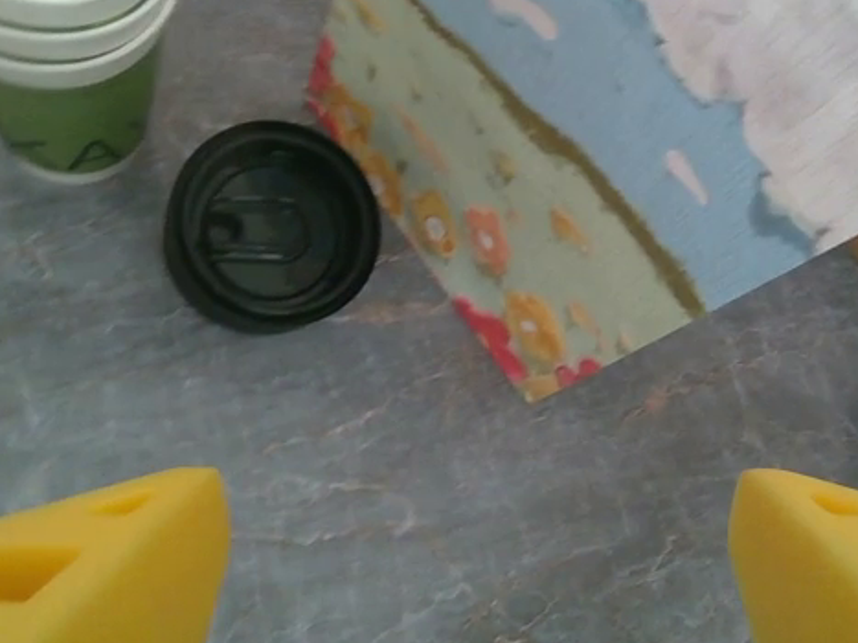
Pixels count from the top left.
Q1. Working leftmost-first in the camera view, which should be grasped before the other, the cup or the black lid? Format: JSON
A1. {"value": "the cup"}

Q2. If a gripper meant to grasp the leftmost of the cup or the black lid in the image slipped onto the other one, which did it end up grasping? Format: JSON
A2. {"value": "the black lid"}

